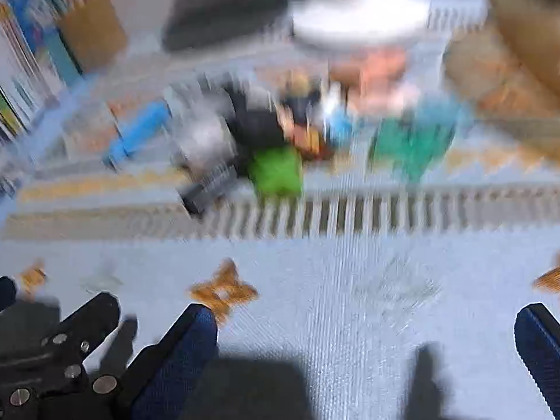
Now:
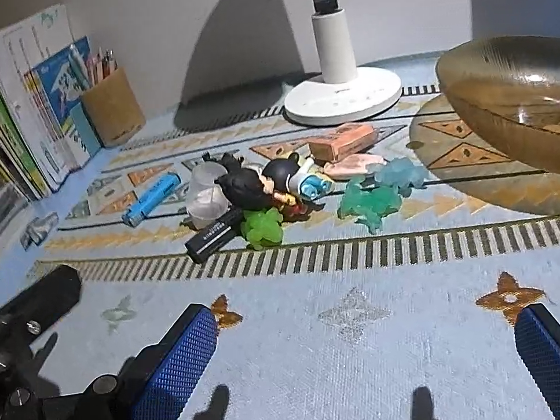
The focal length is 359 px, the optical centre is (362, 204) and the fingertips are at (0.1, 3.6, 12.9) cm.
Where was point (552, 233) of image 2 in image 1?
out of view
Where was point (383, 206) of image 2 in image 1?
[426, 154]
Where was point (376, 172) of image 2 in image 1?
[414, 109]
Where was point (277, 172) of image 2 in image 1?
[296, 102]
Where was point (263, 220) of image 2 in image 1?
[279, 166]
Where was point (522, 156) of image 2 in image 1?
out of view
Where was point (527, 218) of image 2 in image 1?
out of view
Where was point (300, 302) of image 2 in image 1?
[330, 273]
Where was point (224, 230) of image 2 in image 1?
[227, 173]
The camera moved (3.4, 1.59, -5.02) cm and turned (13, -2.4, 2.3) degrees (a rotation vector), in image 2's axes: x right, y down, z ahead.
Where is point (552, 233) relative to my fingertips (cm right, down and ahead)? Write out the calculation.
Match in image 1: out of view, so can't triangulate
Depth by eye ~ 23.8 cm
Right of the camera ~ 14.1 cm
Down from the camera ~ 2.1 cm
Offset = (right, down, depth) - fingertips = (14.1, 2.1, 23.8) - (0.1, 3.6, 12.9) = (14.0, -1.5, 10.9) cm
If I closed now, would that point be between the fingertips? no
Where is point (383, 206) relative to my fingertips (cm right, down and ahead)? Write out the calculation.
Match in image 1: (426, 154)
Lens distortion: small
Corrected for the turn = (426, 154) rotated by (-13, 2.4, -2.3) degrees = (441, 233)
Disparity in x = 441 - 383 = 58 px
Pixels from centre = 441 - 362 = 79 px
Depth = (focal length * move right - pixels from centre * move ahead) / disparity = (359 * 3.4 - 79 * (-5.02)) / 58 = (1220.6 - (-396.58)) / 58 = 1617.18 / 58 = 27.9 cm
Right of the camera = (x - centre x) * depth / focal length = (383 - 362) * 27.9 / 359 = 1.6 cm
Down from the camera = (y - centre y) * depth / focal length = (206 - 204) * 27.9 / 359 = 0.2 cm
Offset = (right, down, depth) - fingertips = (1.6, 0.2, 27.9) - (0.1, 3.6, 12.9) = (1.5, -3.4, 15.0) cm
If I closed now, would that point be between the fingertips? no
